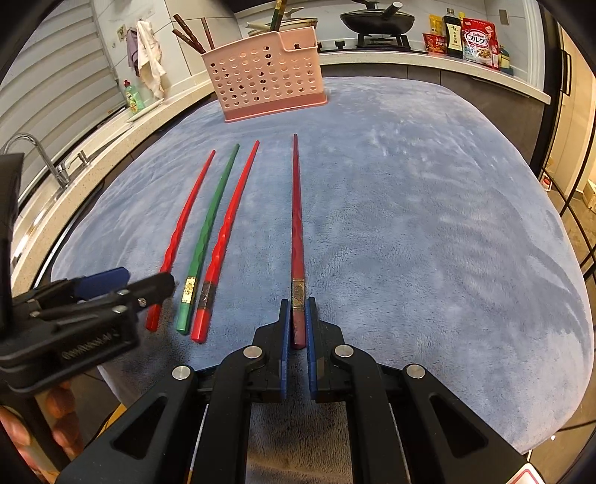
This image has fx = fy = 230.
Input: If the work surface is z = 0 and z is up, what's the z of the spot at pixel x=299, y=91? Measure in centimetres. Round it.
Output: 3 cm
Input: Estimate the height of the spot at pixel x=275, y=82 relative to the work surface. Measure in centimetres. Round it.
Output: 5 cm
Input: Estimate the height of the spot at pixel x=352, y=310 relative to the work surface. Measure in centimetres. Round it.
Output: 0 cm
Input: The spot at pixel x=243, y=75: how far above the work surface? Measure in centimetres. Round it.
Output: 8 cm
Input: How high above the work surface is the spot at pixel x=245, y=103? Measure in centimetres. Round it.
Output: 3 cm
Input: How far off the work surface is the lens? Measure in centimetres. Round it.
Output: 12 cm
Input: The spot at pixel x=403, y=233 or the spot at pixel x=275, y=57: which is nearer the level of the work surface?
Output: the spot at pixel x=403, y=233
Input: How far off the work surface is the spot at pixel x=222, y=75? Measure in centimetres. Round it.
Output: 9 cm
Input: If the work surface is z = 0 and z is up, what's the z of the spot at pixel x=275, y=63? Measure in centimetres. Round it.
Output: 8 cm
